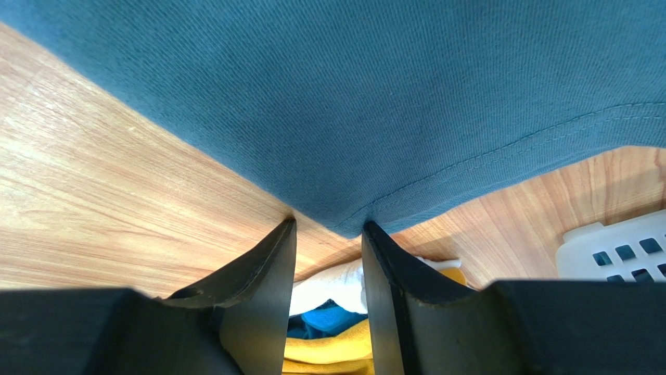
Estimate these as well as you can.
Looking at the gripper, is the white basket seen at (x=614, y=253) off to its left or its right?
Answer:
Right
